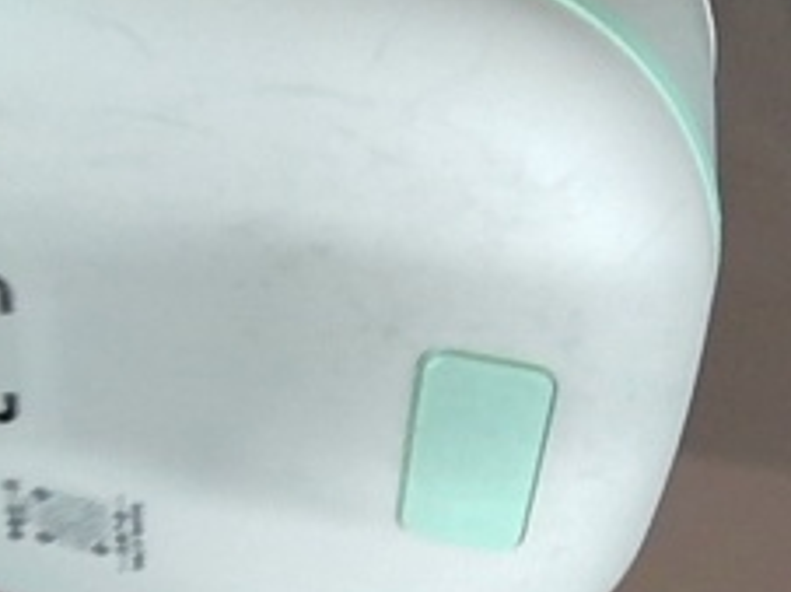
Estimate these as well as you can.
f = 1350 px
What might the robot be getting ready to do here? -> Possibly press the green button
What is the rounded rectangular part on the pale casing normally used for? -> Probably pressing to open or operate it
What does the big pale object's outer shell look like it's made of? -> It looks like smooth, slightly shiny plastic.
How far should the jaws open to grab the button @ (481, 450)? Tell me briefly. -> Side to side, the width of the button @ (481, 450) is about 2.6 cm.
